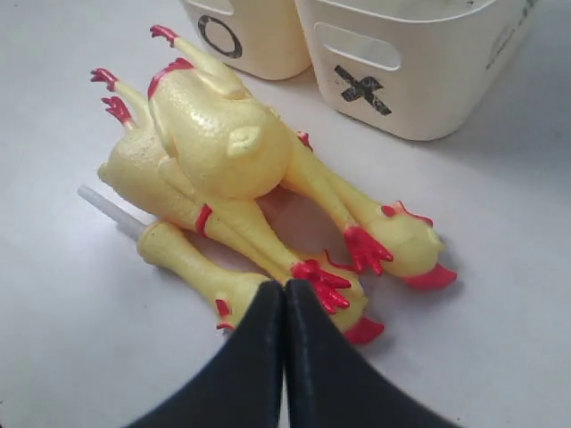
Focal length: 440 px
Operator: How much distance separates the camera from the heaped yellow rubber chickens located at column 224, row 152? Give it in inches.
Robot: 11.3 in.
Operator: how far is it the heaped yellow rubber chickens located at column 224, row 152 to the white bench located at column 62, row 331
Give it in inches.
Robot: 9.2 in.
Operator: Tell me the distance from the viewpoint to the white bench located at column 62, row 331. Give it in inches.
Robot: 15.1 in.
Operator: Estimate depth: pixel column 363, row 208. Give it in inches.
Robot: 13.6 in.
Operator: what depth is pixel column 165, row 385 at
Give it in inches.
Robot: 13.4 in.
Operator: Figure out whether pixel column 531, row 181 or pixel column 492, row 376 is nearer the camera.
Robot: Pixel column 492, row 376.
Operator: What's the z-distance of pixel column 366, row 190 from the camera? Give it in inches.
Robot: 15.7 in.
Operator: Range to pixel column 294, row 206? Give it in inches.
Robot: 16.0 in.
